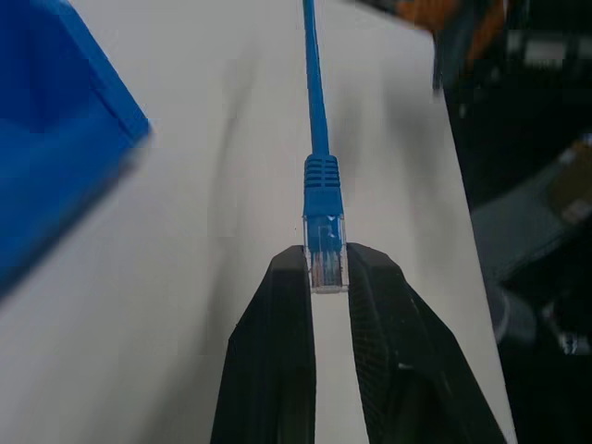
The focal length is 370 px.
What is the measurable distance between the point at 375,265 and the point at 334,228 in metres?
0.02

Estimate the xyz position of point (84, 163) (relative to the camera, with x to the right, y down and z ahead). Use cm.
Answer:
(-9.1, -2.6, 15.6)

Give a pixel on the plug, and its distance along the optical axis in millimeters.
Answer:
(326, 254), 95 millimeters

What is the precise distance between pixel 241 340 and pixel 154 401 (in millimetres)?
100

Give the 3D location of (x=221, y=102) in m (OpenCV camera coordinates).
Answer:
(-0.057, -0.094, 0.281)

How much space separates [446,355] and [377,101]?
1.116 ft

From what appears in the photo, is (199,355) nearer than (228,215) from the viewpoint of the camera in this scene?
Yes

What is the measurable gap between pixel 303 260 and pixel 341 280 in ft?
0.04

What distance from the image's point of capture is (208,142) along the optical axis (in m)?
0.25

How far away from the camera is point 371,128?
1.073 feet

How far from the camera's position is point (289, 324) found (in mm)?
66

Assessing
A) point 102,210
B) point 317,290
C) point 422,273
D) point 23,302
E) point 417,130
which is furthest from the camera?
point 417,130

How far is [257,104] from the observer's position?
294 mm

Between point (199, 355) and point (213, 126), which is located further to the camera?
point (213, 126)

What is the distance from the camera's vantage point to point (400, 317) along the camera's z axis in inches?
2.61

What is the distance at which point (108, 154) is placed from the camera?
16.7 centimetres

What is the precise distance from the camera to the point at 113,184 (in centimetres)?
20.1

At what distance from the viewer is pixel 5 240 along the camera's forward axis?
0.414ft
